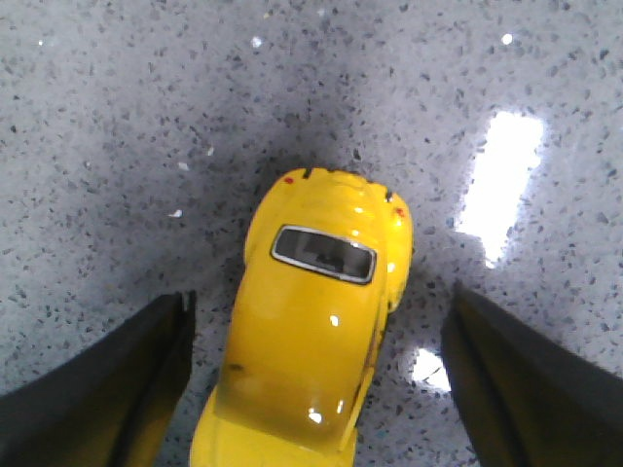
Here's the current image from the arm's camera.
Question: Please tell me the depth of the point at 422,367 as seen from the camera. Report lengths in millimeters.
Answer: 152 millimeters.

Question: Need the closer of the point at 143,436 and the point at 369,356 to the camera.
Answer: The point at 143,436.

Question: What is the true 3D distance from the point at 143,436 to the point at 369,356? Report lengths in millimeters.
Answer: 52 millimeters.

Question: How far is the point at 493,182 beyond the point at 338,328 as seen from the camera? Report lengths in millimeters.
Answer: 36 millimeters.

Question: Does the point at 400,317 fall at a range of less than 370 millimeters from the camera? Write 1 for yes and 0 for no.
Answer: 1

Question: What is the direct line distance between the point at 223,174 and the point at 493,182? Report lengths in millimeters.
Answer: 84 millimeters.

Question: I'd like the distance from the camera to the point at 223,174. Report lengths in millimeters.
Answer: 155 millimeters.

Question: What's the distance between the point at 422,367 and the point at 338,328? Report lengths in millimeters.
Answer: 59 millimeters.

